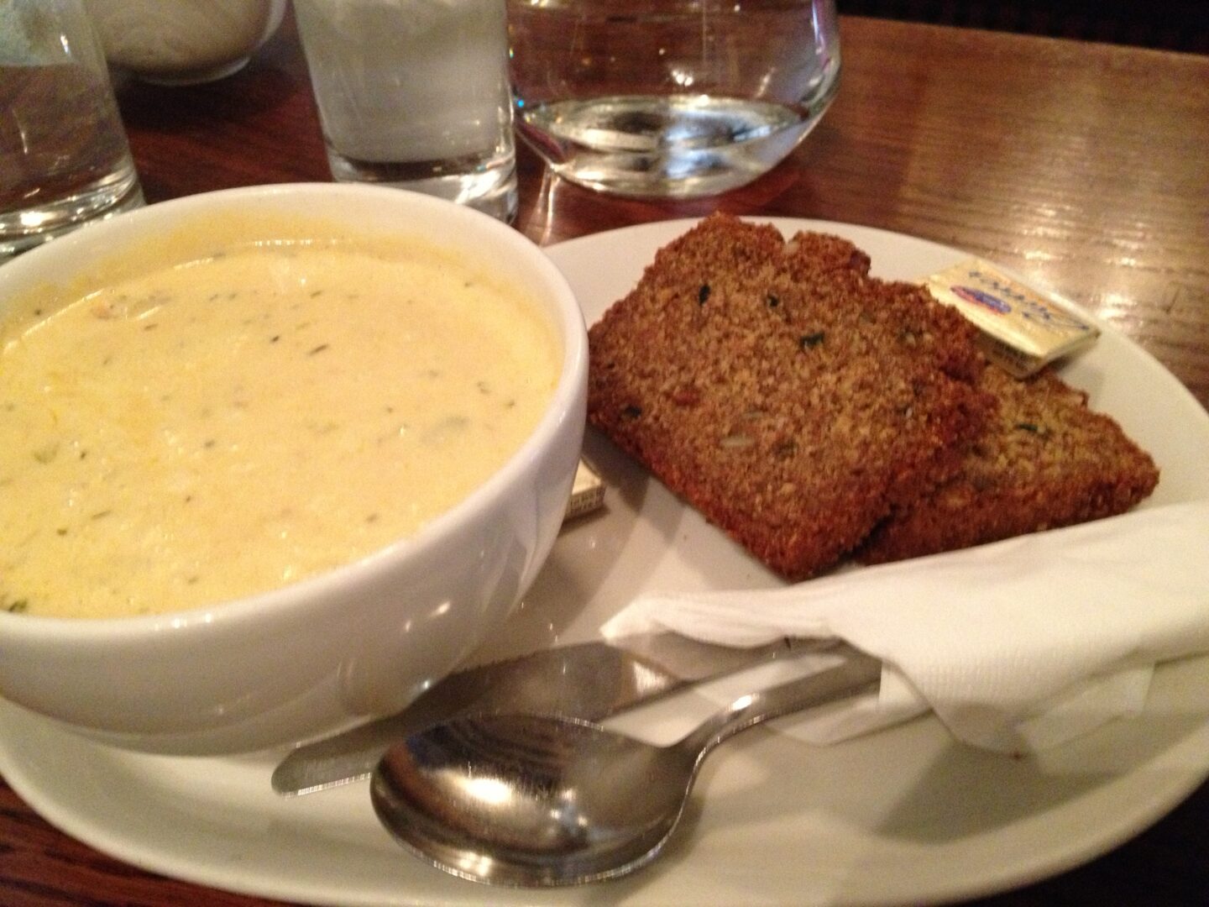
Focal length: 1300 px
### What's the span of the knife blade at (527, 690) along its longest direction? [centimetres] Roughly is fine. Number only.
11

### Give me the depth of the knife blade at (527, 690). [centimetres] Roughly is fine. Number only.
27

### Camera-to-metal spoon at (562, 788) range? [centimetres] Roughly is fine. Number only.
25

